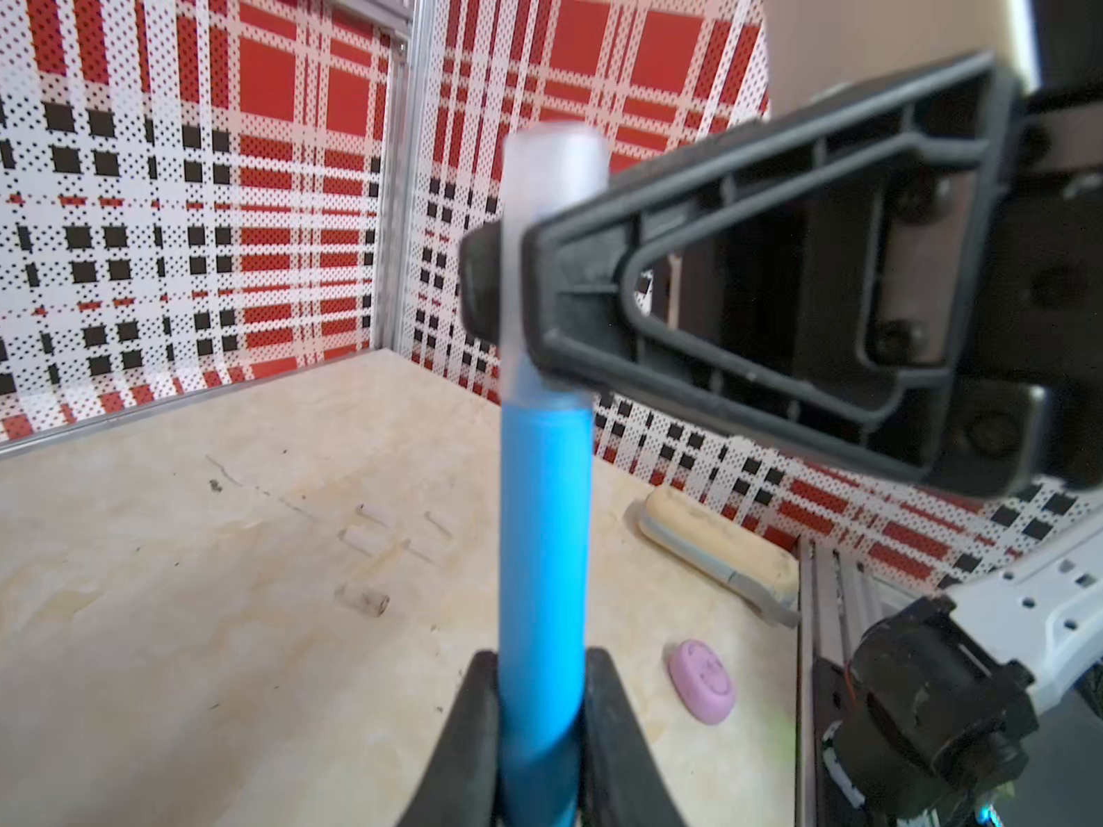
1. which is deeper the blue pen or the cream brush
cream brush
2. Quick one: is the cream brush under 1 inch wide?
No.
